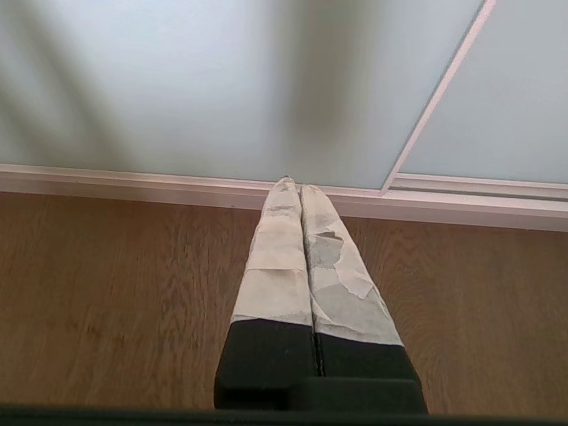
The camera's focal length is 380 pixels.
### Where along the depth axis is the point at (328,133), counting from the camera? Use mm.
583 millimetres

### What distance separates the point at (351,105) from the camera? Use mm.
524 millimetres

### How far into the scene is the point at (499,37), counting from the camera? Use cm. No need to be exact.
43 centimetres

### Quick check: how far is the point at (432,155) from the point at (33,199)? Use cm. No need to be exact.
78 centimetres

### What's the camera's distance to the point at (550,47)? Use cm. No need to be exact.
44 centimetres

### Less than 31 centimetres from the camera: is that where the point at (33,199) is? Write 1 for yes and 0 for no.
0

